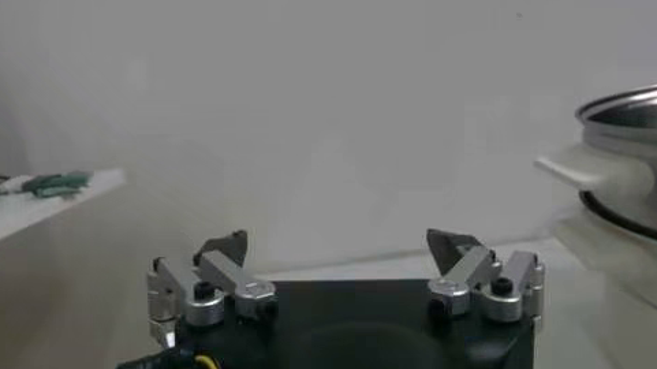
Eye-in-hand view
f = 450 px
**how long the handle at (594,171) in real life
(in m) Tell me briefly.**
About 0.083 metres, I think.

**How far into the scene is the handle at (594,171), counting from the camera (m)? Answer in a sentence.**
I'd estimate 0.312 metres.

